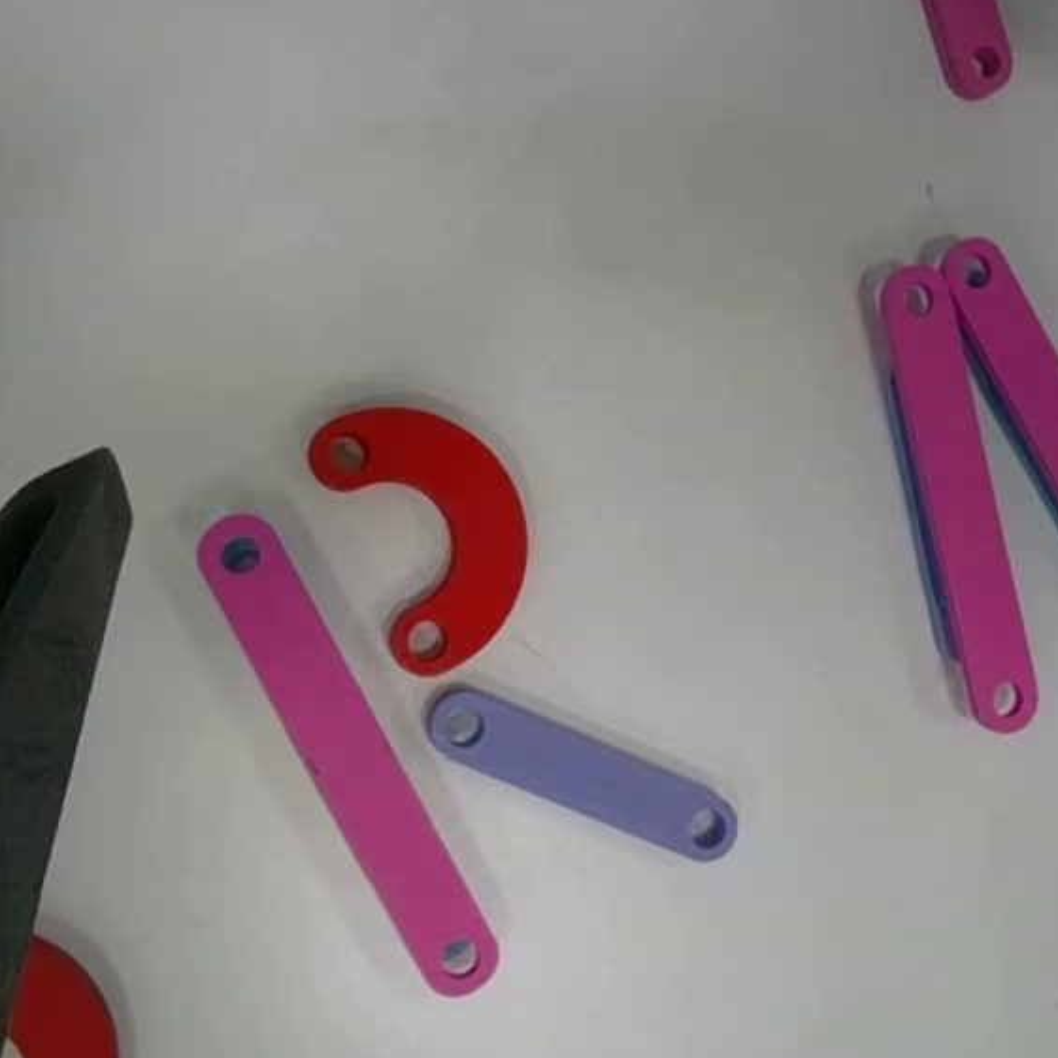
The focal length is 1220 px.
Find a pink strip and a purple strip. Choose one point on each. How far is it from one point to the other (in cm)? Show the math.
Pink strip: pixel (346, 755), depth ≈ 29.5 cm
Purple strip: pixel (578, 772), depth ≈ 31.2 cm
Offset across the image ≈ 5.8 cm
Depth offset = 31.2 − 29.5 = 1.7 cm
Straight-line distance = √(offset across the image² + depth offset²) = √(5.8² + 1.7²) = 6.0 cm
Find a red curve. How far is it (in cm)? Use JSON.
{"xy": [489, 532], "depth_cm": 30.7}
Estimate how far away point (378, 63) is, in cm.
30.9
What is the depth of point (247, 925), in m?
0.298
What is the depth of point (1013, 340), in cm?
33.4
